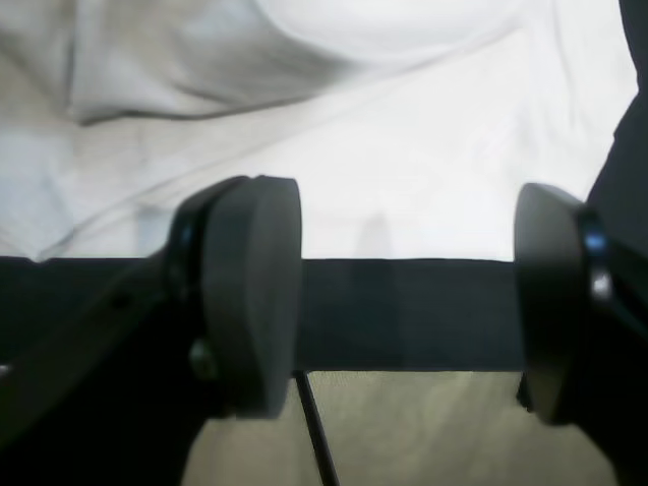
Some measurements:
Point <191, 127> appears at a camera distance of 18.6 cm.
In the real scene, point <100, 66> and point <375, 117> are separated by 8.8 cm, point to point.
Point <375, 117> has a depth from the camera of 20.2 cm.
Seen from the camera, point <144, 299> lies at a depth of 8.5 cm.
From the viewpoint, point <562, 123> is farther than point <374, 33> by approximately 3.6 cm.
